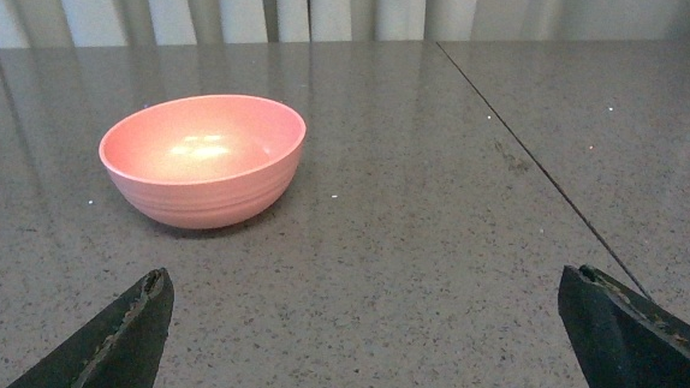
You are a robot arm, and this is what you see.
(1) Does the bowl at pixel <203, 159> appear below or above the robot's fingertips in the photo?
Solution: In the photo, the bowl at pixel <203, 159> is above the robot's fingertips.
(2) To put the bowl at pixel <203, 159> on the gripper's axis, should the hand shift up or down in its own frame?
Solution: Go down.
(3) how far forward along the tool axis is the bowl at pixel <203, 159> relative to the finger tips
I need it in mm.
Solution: 264 mm in the pointing direction.
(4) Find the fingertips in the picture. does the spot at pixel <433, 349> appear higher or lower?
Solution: In the picture, the spot at pixel <433, 349> appears lower than the fingertips.
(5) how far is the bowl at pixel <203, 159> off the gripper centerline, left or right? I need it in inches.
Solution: Around 3.8 in to the left.
